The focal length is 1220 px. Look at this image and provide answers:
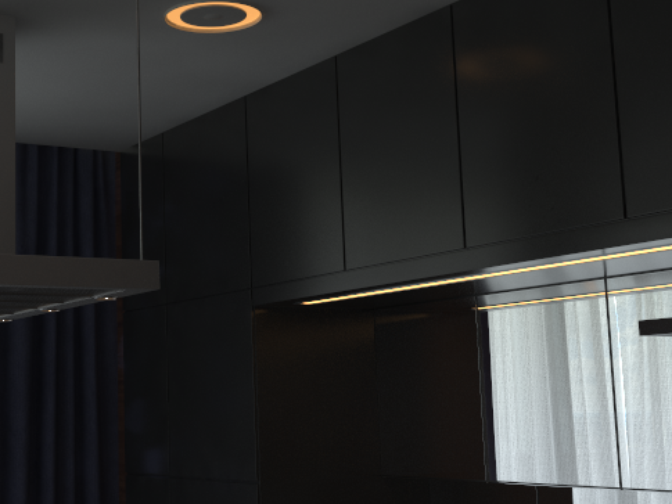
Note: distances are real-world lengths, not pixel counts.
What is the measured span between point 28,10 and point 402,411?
70.1 inches

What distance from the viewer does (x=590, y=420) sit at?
3.34 meters

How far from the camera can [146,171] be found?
4478 mm

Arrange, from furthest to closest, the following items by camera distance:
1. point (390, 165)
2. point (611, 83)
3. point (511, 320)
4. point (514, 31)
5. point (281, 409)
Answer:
1. point (281, 409)
2. point (511, 320)
3. point (390, 165)
4. point (514, 31)
5. point (611, 83)

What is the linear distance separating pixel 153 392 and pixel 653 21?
94.3 inches

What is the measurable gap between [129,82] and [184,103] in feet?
1.06

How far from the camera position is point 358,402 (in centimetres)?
403

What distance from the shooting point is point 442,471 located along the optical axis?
3810mm

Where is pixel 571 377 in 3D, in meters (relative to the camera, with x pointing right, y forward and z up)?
(0.63, 3.40, -0.34)

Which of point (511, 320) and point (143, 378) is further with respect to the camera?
point (143, 378)

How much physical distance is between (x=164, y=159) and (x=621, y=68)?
209 cm

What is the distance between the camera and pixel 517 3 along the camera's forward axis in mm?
2933

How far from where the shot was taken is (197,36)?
329 cm

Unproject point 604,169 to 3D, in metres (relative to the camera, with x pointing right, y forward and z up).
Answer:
(0.57, 2.70, 0.18)

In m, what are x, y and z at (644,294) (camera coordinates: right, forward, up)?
(0.78, 3.21, -0.11)

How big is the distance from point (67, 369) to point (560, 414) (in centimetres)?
192

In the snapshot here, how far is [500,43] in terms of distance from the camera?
297cm

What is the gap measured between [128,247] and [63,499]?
3.16 feet

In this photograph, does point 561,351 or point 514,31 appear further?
point 561,351

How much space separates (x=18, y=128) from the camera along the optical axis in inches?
166

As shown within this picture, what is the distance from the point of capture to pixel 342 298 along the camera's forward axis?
3.66m

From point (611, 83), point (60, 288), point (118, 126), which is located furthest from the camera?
point (118, 126)

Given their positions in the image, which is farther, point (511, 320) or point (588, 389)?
point (511, 320)
